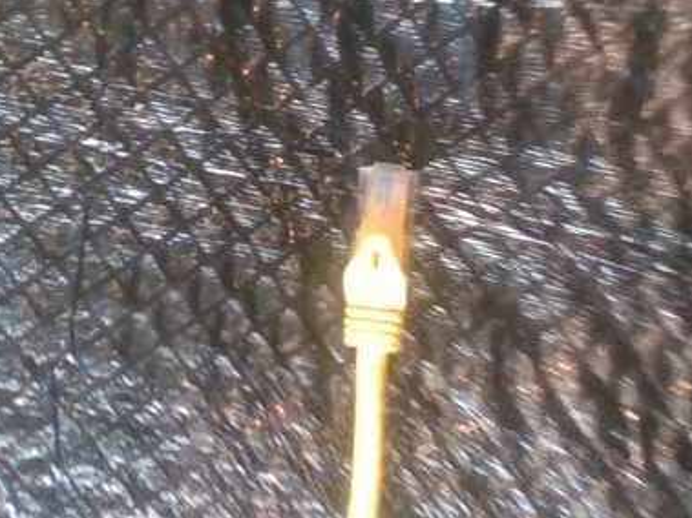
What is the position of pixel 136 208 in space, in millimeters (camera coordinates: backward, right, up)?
(-226, -43, 10)

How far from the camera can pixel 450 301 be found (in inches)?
9.22

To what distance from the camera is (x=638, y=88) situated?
8.95 inches

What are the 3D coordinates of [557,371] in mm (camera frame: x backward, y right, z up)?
(-239, 45, -24)

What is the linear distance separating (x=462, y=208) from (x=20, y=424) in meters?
0.104

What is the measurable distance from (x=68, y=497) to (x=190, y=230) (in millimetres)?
65

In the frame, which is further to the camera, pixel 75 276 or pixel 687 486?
pixel 687 486

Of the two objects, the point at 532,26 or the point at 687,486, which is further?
the point at 687,486

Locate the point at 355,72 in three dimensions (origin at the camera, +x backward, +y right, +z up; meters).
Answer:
(-0.222, 0.002, 0.037)

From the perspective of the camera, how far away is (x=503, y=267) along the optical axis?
0.234 meters

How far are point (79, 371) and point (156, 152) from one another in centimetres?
5.0

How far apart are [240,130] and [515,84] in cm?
5.6

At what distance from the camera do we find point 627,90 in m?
0.227

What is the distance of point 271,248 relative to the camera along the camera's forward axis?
9.04 inches

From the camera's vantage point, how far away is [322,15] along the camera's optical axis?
219 mm

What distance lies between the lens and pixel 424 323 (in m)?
0.235

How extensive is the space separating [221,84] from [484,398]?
8.6 centimetres

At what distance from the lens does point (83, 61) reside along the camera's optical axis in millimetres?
217

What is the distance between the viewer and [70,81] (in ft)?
0.716

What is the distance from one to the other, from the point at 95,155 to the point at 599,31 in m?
0.103

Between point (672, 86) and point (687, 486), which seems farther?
point (687, 486)
